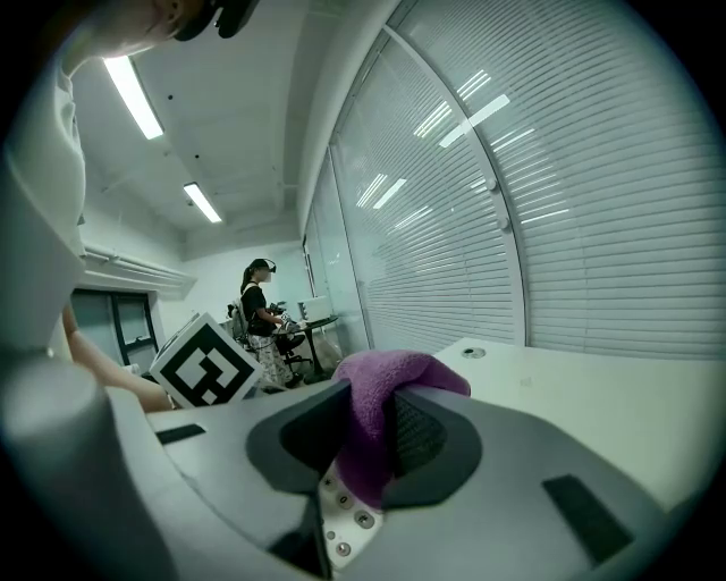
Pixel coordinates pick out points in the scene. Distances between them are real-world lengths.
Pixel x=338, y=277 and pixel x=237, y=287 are 3.2 m apart.
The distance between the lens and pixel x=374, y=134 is 0.7 m.
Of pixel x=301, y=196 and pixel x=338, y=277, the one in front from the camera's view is pixel x=338, y=277.
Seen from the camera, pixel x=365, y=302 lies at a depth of 1.3 m.
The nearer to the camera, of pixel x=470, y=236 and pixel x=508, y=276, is pixel x=508, y=276.
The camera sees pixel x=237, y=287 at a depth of 3.5 m.
